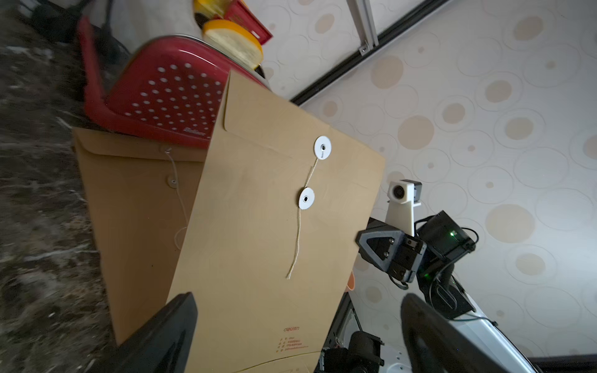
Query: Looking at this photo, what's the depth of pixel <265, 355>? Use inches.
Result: 10.3 inches
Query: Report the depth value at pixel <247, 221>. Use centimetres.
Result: 21.0 centimetres
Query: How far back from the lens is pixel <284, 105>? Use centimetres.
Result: 20.7 centimetres
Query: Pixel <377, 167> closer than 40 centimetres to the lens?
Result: Yes
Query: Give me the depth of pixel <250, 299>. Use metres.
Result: 0.232 metres
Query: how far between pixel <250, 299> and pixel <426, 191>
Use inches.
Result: 26.4 inches
